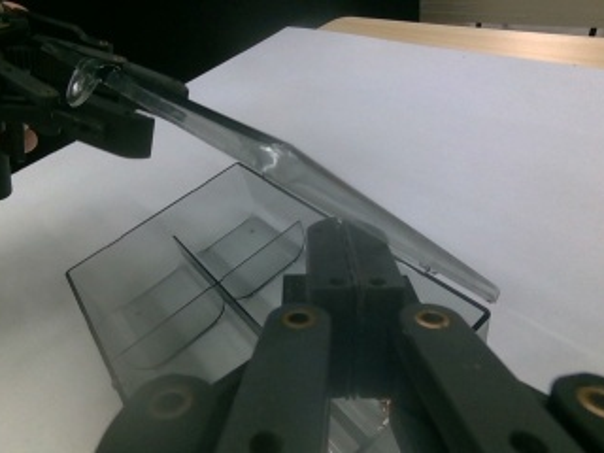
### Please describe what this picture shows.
A black robotic gripper is in the foreground above a clear divided container on a white surface, while another black gripper at the upper left holds a long, transparent, tapered object.

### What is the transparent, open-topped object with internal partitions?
A clear divided box.

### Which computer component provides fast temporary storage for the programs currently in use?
Random-access memory (RAM).

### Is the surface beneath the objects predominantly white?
Yes, it is.

### Give me the depth of the box near <178, 284>. A rough figure will do.
About 26 centimetres from the camera.

